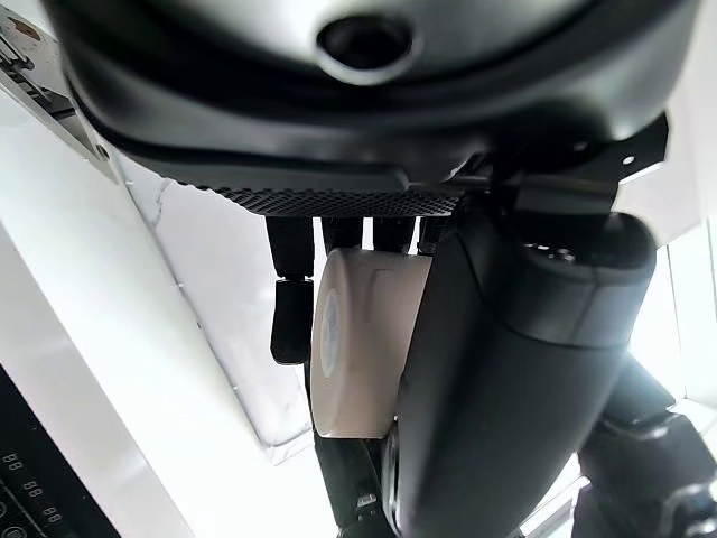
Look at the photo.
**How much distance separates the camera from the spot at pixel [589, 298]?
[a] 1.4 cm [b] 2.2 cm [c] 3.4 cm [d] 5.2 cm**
[d] 5.2 cm

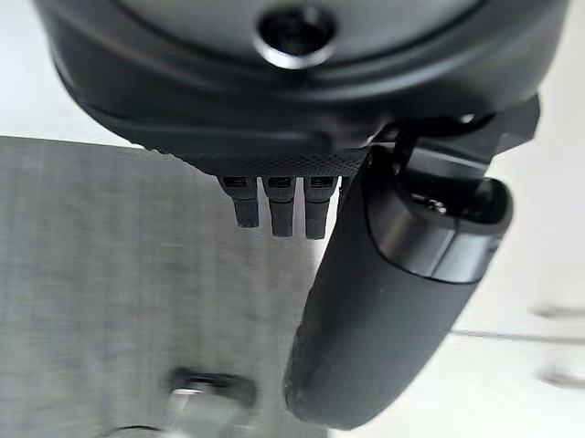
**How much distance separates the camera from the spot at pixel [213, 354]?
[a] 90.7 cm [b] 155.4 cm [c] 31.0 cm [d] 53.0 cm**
[d] 53.0 cm

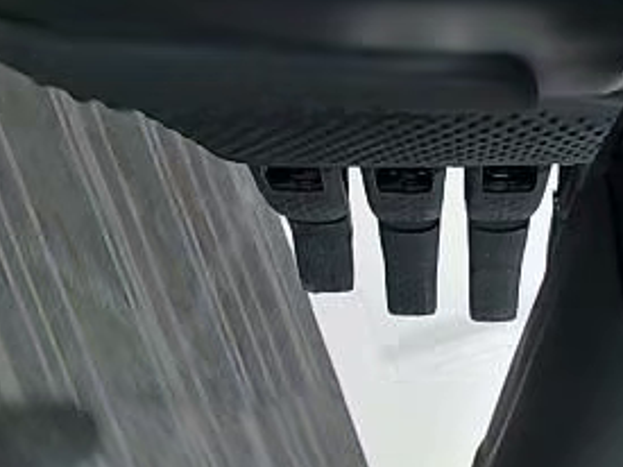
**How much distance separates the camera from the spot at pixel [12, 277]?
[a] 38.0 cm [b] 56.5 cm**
[b] 56.5 cm

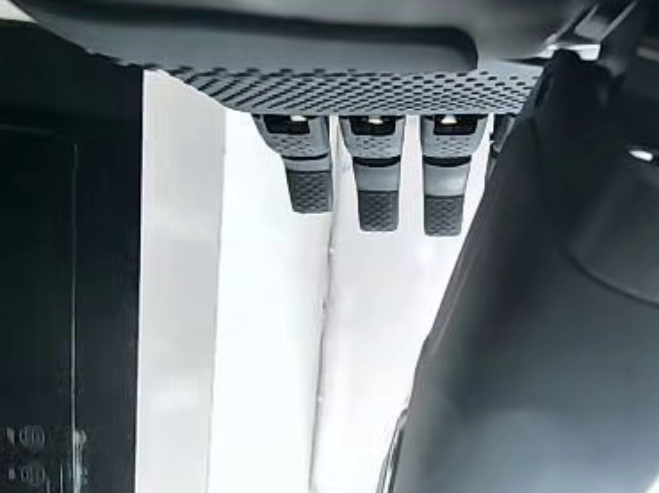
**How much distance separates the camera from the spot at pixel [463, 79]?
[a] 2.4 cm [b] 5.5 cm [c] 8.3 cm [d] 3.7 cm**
[c] 8.3 cm

